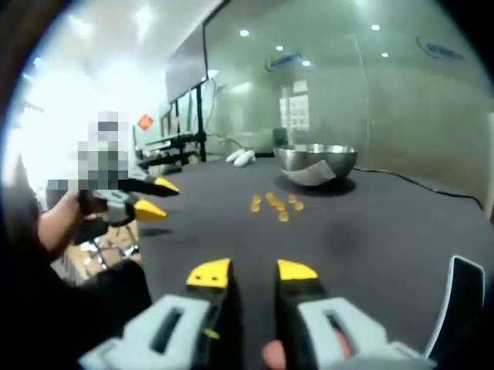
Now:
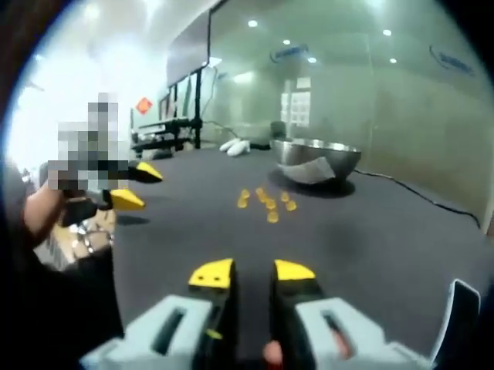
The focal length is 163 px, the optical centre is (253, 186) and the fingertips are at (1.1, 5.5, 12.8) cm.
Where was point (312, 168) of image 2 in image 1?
[314, 171]
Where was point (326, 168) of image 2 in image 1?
[326, 170]
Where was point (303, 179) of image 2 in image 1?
[307, 182]
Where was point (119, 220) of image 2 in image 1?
[141, 233]
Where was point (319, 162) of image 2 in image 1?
[320, 165]
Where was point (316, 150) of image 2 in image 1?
[317, 155]
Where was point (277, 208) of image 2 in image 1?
[286, 209]
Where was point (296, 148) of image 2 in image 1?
[299, 155]
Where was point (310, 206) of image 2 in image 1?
[316, 205]
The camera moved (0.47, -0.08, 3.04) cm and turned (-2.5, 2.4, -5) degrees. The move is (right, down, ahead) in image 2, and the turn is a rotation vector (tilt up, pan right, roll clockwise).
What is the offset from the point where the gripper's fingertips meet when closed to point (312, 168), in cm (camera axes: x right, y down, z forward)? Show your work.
Match in image 1: (314, 171)
Lens distortion: small
Corrected for the turn = (314, 171) rotated by (2.5, -2.4, 5) degrees = (308, 169)
Parallax in x = 308 - 312 = -4 px, too small to triangulate
Depth ≈ 25.5 cm
Right of the camera ≈ 9.8 cm
Down from the camera ≈ -3.0 cm
Offset = (right, down, depth) - fingertips = (9.8, -3.0, 25.5) - (1.1, 5.5, 12.8) = (8.7, -8.5, 12.7) cm
Between the fingers? no
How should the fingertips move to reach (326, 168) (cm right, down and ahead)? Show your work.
Match in image 1: (326, 170)
Lens distortion: small
Corrected for the turn = (326, 170) rotated by (2.5, -2.4, 5) degrees = (320, 169)
Parallax in x = 320 - 326 = -6 px, too small to triangulate
Depth ≈ 24.6 cm
Right of the camera ≈ 11.8 cm
Down from the camera ≈ -3.0 cm
Offset = (right, down, depth) - fingertips = (11.8, -3.0, 24.6) - (1.1, 5.5, 12.8) = (10.7, -8.5, 11.8) cm
Between the fingers? no
